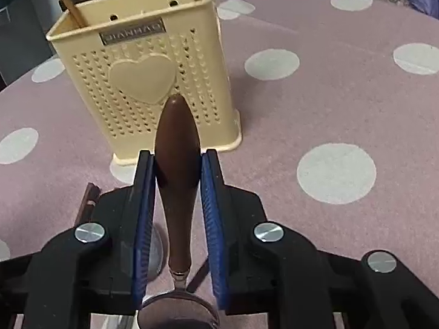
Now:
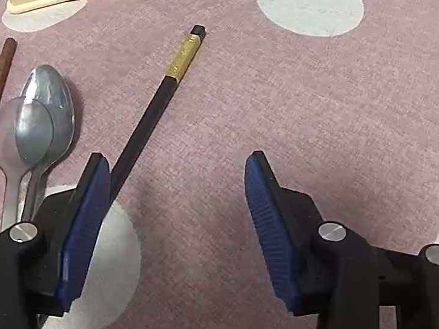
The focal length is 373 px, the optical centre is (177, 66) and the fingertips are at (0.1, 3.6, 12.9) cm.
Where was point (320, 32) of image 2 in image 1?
[337, 200]
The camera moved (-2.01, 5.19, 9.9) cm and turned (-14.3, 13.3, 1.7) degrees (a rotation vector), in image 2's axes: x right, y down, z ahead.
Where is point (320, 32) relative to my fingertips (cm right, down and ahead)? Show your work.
In image 1: (337, 200)
Lens distortion: too large to triangulate
Depth by eye ≈ 20.5 cm
Right of the camera ≈ 8.3 cm
Down from the camera ≈ -2.0 cm
Offset = (right, down, depth) - fingertips = (8.3, -2.0, 20.5) - (0.1, 3.6, 12.9) = (8.2, -5.6, 7.6) cm
Would the fingertips close on that exact spot? no
